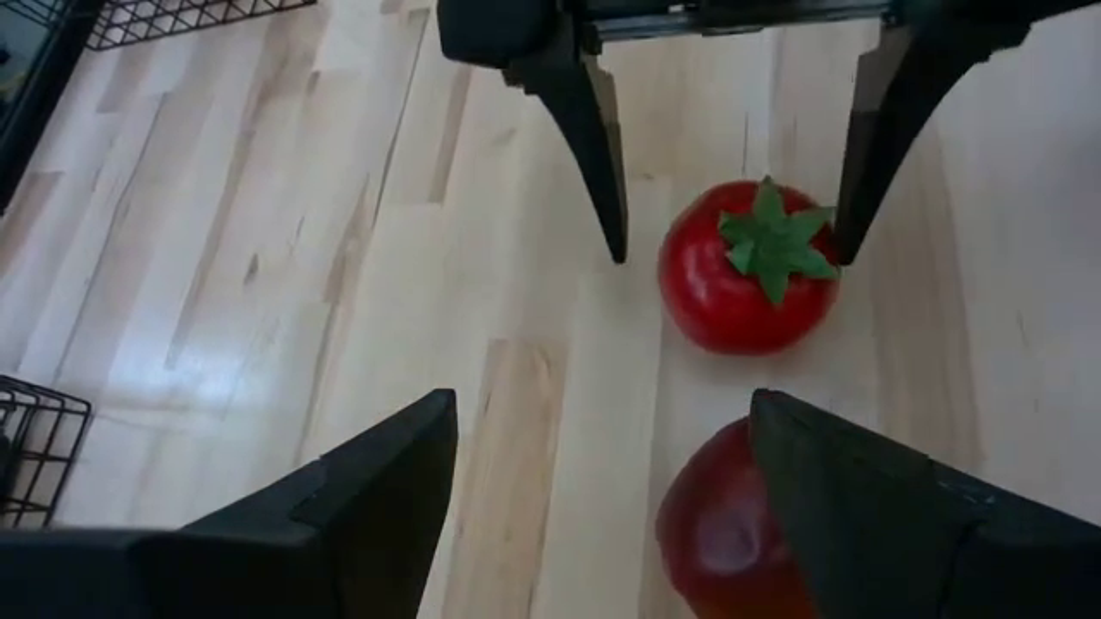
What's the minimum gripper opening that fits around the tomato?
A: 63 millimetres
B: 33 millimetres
A
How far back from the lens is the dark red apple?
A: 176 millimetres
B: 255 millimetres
A
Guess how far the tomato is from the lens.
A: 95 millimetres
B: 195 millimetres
B
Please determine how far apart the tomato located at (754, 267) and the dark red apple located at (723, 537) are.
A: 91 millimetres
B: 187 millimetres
A
